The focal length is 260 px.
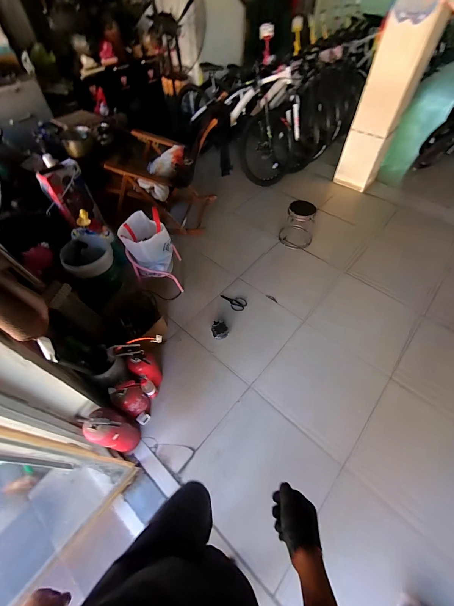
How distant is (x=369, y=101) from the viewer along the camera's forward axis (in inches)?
83.50

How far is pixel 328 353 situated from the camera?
1471 millimetres

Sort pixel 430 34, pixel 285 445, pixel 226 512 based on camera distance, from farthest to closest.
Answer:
pixel 430 34 → pixel 285 445 → pixel 226 512

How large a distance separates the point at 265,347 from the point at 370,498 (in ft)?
2.865

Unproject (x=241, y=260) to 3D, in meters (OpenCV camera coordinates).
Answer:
(0.123, -0.357, 2.186)

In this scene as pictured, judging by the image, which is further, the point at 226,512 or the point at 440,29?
the point at 440,29

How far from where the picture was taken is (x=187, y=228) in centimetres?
224.0

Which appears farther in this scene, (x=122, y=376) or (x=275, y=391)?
(x=275, y=391)

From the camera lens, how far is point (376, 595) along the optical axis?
1.024m

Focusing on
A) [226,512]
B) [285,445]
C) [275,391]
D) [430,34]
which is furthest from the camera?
[430,34]

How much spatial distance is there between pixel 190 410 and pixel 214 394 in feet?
0.516

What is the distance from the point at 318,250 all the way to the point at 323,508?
1790 millimetres

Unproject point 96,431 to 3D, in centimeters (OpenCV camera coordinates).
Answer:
(-51.3, 50.6, 101.9)

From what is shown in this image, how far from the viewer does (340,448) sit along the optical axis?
1322mm

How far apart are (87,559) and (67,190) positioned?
2.063 metres

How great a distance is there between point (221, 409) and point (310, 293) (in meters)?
1.018

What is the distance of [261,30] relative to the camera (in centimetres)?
197.8

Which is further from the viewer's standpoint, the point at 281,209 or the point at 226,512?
the point at 281,209

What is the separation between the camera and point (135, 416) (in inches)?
50.74

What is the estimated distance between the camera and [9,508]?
1.540m

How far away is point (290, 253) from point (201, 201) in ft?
3.195

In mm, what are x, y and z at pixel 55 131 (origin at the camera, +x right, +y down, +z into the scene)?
(-1303, -1306, 1970)

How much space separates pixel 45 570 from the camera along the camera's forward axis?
100.8cm
